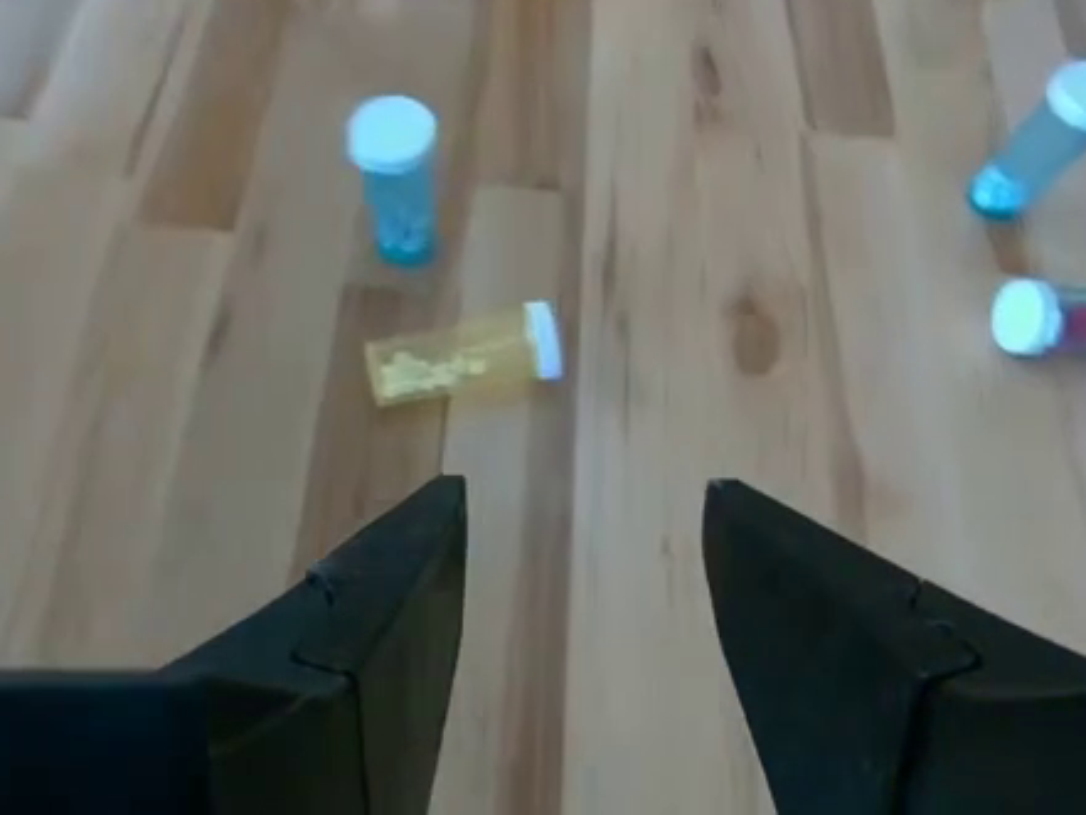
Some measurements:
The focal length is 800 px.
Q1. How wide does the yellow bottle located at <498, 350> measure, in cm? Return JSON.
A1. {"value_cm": 2.5}

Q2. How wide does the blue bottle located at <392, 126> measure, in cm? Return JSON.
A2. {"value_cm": 2.4}

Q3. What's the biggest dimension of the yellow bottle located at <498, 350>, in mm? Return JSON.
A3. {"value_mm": 66}

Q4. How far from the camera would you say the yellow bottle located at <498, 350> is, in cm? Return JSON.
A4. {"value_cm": 27.9}

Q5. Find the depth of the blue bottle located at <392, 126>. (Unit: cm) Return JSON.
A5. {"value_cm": 25.2}

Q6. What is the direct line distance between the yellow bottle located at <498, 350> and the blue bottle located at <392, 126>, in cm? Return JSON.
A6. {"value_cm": 8.2}

